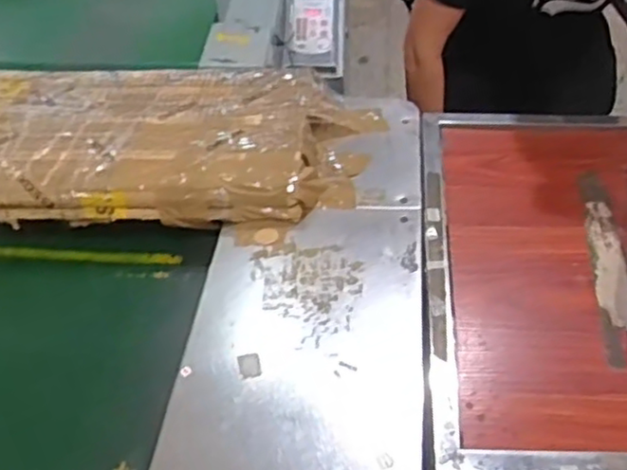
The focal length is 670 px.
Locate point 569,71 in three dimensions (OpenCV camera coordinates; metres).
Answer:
(0.489, -0.312, 1.266)

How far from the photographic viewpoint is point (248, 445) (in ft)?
2.217

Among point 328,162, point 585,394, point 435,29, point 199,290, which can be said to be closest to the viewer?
point 585,394

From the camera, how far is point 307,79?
1.127 metres

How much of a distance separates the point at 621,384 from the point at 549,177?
35.4 cm

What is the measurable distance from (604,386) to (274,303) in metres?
0.393

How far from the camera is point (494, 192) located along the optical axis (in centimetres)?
91.5

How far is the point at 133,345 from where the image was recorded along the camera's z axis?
0.837 metres

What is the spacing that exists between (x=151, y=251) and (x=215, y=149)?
17.1cm

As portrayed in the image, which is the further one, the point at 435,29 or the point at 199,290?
the point at 435,29

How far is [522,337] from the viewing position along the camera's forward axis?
73.8cm

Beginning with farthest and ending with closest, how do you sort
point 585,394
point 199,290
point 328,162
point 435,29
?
point 435,29, point 328,162, point 199,290, point 585,394

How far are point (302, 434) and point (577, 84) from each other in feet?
3.082

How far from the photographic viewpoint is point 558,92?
127.6 centimetres

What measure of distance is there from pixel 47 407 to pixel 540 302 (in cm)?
58.6

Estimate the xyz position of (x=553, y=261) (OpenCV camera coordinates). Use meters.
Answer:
(0.299, 0.032, 0.811)

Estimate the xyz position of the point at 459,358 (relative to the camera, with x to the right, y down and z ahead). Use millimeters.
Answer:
(160, 135, 715)

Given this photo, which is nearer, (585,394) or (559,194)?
(585,394)

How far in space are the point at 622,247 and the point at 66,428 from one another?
701 millimetres

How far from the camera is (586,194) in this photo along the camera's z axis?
90.3 cm

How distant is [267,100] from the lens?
1073 mm

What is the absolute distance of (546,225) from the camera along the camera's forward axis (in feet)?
2.834

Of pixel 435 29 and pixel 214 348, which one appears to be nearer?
pixel 214 348
